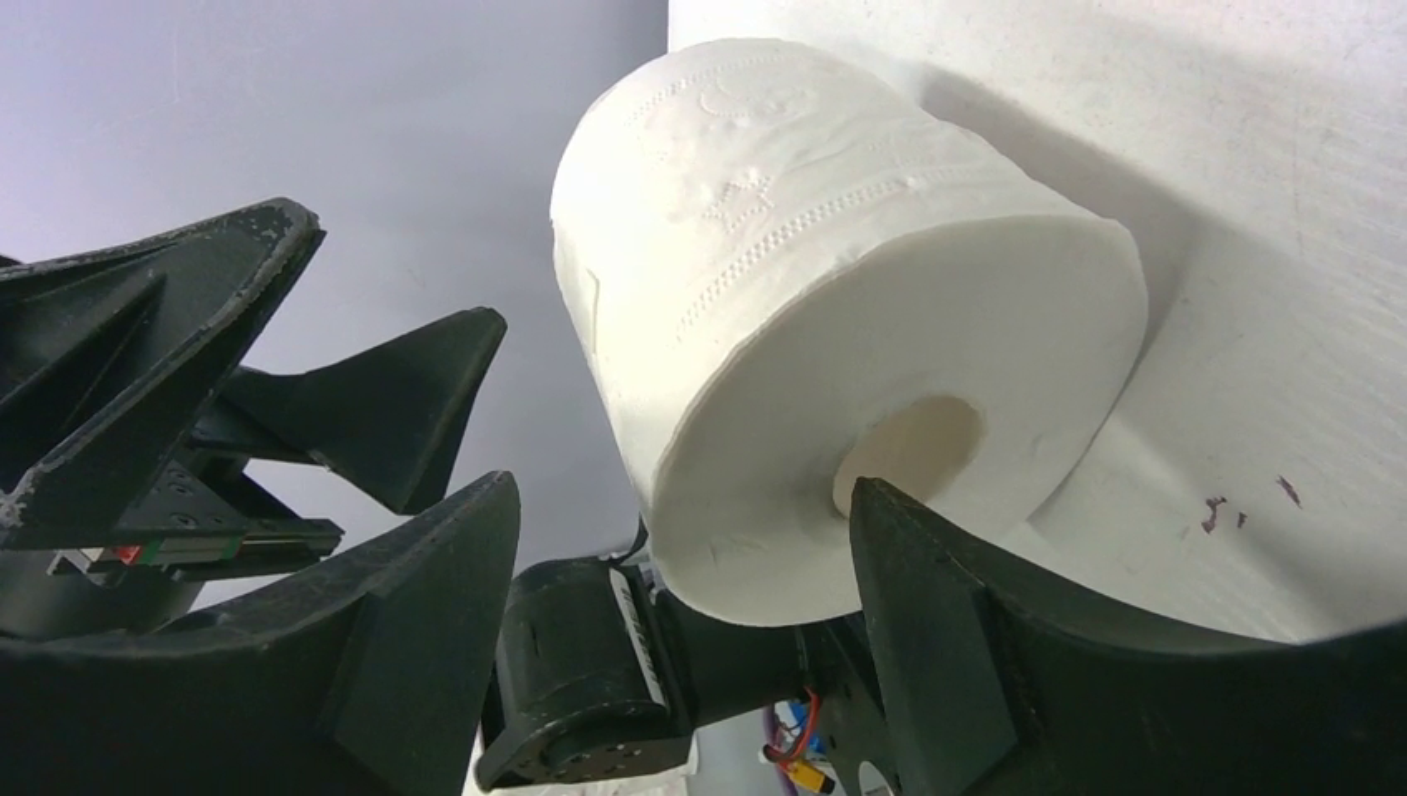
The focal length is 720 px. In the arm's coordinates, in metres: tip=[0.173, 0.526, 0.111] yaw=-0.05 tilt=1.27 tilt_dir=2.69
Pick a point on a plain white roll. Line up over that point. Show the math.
Plain white roll: at (828, 277)
Spot straight below the gripper: (1048, 413)
Offset right in the image ≈ 0.028 m, after correcting for the viewing angle (in raw pixels, the point is left of the landing spot)
Offset up in the image ≈ 0.052 m
Image right, in the arm's axes = (cos(yaw), sin(yaw)) = (cos(-0.05), sin(-0.05)) = (0.999, -0.050)
Image up, in the arm's axes = (-sin(yaw), cos(yaw)) = (0.050, 0.999)
Move = offset right * image right + offset up * image up = 0.028 * (0.999, -0.050) + 0.052 * (0.050, 0.999) = (0.031, 0.051) m
Target = tip + move = (0.173, 0.526) + (0.031, 0.051) = (0.204, 0.577) m
Length of the move = sqrt(0.031^2 + 0.051^2) = 0.060 m
Lined up to begin with (within 0.02 m)? 0.060 >= 0.02, so no
